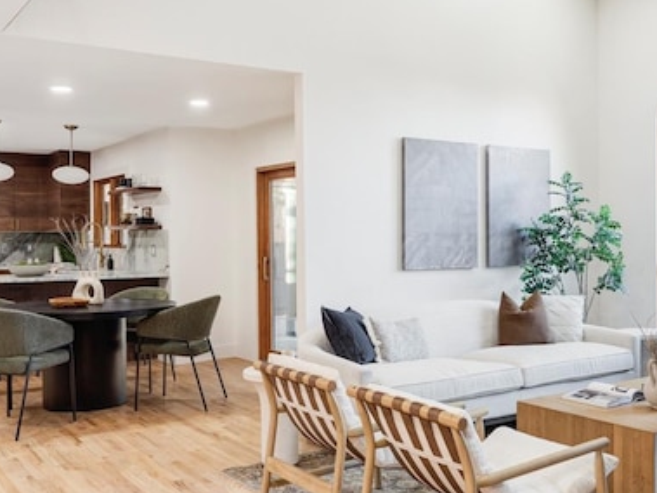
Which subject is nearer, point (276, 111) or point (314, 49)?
point (314, 49)

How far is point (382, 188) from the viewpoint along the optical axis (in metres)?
5.79

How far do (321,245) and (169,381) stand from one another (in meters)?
2.42

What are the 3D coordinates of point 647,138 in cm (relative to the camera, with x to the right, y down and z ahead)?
(291, -99, 683)

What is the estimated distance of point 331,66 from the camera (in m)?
5.56

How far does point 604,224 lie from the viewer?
648 cm

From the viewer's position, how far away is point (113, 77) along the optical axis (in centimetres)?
556

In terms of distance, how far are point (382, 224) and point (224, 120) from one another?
2.50 meters

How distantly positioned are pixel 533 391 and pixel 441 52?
284cm

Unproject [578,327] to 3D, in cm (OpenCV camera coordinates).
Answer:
(188, 61, 567)

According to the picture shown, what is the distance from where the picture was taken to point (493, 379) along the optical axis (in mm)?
4707

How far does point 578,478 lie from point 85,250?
289 inches

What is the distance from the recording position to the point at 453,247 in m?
6.14

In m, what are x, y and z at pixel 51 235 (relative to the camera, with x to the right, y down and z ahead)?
(-3.87, -0.16, 10.73)

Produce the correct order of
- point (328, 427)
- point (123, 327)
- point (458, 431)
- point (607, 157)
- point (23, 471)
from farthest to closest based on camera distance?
point (607, 157), point (123, 327), point (23, 471), point (328, 427), point (458, 431)

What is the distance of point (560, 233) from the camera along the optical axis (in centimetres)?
664

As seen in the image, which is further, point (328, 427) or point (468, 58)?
point (468, 58)

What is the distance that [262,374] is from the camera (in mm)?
3426

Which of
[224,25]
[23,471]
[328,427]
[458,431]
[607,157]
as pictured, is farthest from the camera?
[607,157]

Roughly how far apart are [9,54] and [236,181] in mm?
3448

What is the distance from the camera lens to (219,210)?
8161 millimetres

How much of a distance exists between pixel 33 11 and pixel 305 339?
2.58m
